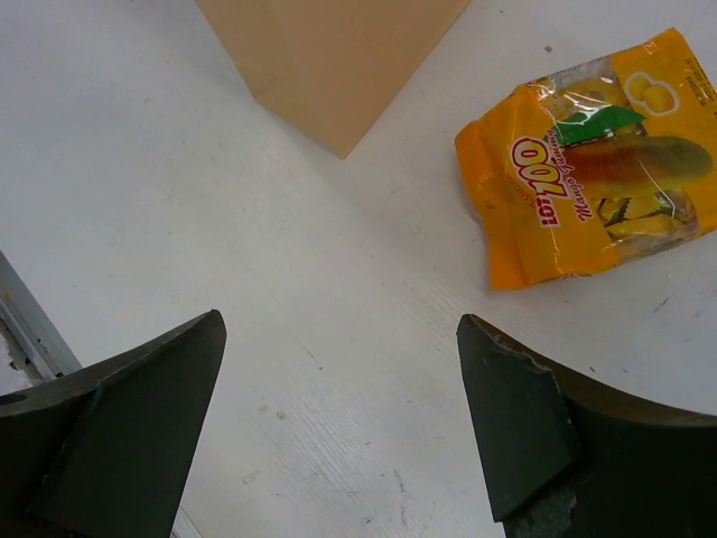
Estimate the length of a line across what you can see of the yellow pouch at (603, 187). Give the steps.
True span ≈ 13.4 cm
Edge pixels: (560, 73), (630, 259)
Span in the image = √((630 - 560)² + (259 - 73)²) = 199 px
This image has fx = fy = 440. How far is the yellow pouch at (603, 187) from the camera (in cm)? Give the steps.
Distance = focal length · true span / span in the image = 440 · 13.4 / 199 = 29.6 cm
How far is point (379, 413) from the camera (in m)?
0.332
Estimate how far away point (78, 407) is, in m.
0.074
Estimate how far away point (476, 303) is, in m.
0.337
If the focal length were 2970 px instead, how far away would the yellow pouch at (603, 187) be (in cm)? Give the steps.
Distance = focal length · true span / span in the image = 2970 · 13.4 / 199 = 200.0 cm
